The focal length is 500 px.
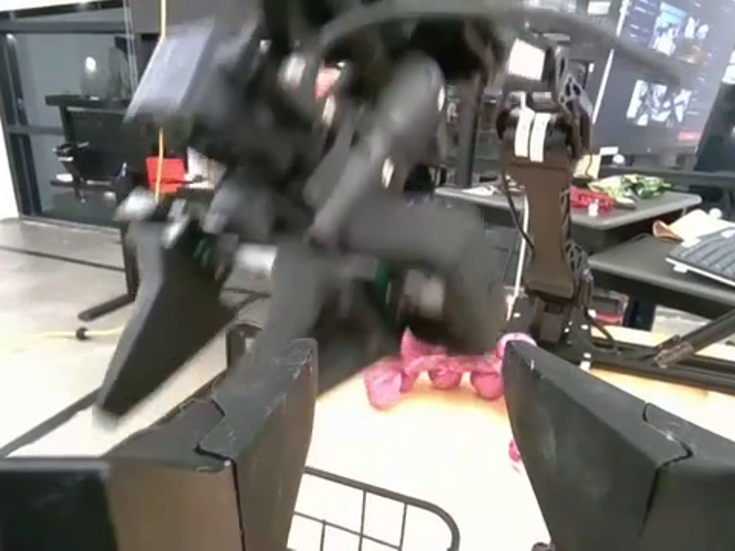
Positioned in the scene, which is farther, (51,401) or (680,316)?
(51,401)

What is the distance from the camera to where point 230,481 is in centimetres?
6.2

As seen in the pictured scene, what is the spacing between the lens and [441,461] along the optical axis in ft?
1.795

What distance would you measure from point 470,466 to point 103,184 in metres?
2.910

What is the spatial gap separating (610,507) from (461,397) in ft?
2.068

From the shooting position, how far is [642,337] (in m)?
0.873

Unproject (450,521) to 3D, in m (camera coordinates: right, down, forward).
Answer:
(0.050, 0.148, 0.295)

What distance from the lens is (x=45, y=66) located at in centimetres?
451.5

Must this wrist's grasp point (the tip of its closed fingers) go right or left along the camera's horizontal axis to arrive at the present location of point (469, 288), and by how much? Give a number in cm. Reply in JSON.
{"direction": "right", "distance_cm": 2.4}

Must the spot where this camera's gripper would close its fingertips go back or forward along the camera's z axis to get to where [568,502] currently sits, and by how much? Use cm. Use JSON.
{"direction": "back", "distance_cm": 3.0}

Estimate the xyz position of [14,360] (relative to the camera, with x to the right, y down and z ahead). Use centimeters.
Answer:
(-183.9, 44.3, 254.1)

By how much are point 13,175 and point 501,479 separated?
5.872 meters

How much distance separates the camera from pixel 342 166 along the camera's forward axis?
18.5 centimetres

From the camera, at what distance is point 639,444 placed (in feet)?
0.205

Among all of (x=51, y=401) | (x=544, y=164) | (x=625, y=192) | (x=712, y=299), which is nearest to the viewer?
(x=544, y=164)

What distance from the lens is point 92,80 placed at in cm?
443.4

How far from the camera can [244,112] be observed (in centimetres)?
17.5

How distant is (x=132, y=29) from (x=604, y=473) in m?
5.036

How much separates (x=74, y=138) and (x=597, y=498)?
3.260 meters

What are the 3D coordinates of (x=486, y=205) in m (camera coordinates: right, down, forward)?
(0.345, -0.202, 1.441)

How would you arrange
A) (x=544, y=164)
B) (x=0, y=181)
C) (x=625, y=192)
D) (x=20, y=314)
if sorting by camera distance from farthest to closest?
(x=0, y=181) → (x=20, y=314) → (x=625, y=192) → (x=544, y=164)

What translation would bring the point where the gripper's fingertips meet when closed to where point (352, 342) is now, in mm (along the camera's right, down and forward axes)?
(-15, 4, 70)

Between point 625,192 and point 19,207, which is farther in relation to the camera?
point 19,207

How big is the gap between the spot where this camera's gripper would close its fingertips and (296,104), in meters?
0.114

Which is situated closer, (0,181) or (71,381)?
(71,381)

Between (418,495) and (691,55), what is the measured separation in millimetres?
1245

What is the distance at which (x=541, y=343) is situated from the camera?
30.72 inches
